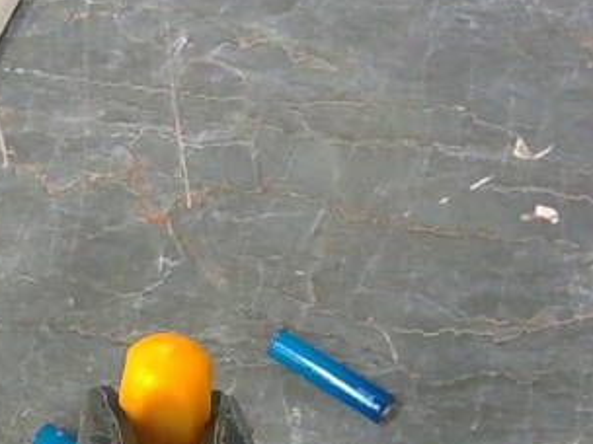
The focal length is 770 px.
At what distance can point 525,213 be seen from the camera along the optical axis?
26.0 centimetres

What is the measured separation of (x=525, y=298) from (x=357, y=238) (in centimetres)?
5.7

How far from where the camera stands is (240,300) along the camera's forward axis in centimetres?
26.5

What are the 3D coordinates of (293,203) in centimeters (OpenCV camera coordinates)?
(-0.2, -0.6, 27.9)

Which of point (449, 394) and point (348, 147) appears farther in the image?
point (348, 147)

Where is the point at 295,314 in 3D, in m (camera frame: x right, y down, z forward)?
(-0.001, 0.031, 0.259)

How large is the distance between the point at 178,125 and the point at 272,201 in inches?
2.16

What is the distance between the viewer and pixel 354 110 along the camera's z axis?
292mm

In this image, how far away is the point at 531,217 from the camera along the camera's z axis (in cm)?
26.0

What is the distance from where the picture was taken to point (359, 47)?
1.001 feet

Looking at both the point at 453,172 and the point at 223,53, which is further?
the point at 223,53

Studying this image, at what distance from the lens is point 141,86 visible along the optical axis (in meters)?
0.319

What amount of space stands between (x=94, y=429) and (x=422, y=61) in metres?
0.212

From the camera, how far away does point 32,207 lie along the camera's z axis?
0.992ft

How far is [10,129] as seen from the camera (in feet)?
1.063

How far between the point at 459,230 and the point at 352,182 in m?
0.041

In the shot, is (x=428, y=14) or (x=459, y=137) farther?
(x=428, y=14)

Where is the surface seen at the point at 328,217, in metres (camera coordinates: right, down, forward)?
(0.011, -0.001, 0.274)

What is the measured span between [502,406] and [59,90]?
22.0 centimetres

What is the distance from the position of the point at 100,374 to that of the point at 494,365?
0.432 ft

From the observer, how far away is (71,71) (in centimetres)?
33.2

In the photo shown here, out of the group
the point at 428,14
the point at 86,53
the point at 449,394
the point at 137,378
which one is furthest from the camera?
the point at 86,53

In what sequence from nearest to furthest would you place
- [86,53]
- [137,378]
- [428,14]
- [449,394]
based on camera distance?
1. [137,378]
2. [449,394]
3. [428,14]
4. [86,53]
